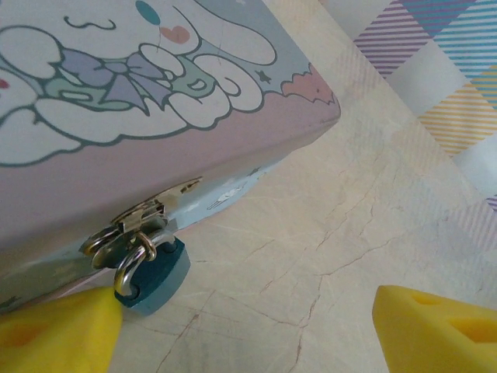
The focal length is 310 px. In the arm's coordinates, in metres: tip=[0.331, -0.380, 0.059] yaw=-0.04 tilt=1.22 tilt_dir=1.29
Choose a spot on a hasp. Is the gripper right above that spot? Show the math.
Hasp: at (147, 213)
Where the gripper would land: (191, 331)
Gap right in the image ≈ -0.038 m
Gap up in the image ≈ 0.009 m
Image right, in the arm's axes = (cos(yaw), sin(yaw)) = (cos(-0.04), sin(-0.04)) = (0.999, -0.040)
Image up, in the arm's axes = (-sin(yaw), cos(yaw)) = (0.040, 0.999)
Move = gap right × image right + gap up × image up = -0.038 × (0.999, -0.040) + 0.009 × (0.040, 0.999) = (-0.038, 0.011) m
New position = tip + move = (0.331, -0.380) + (-0.038, 0.011) = (0.293, -0.369) m
Distance to move = √((-0.038)² + 0.011²) = 0.040 m
Lined up (within 0.02 m)? 0.040 ≥ 0.02, so no
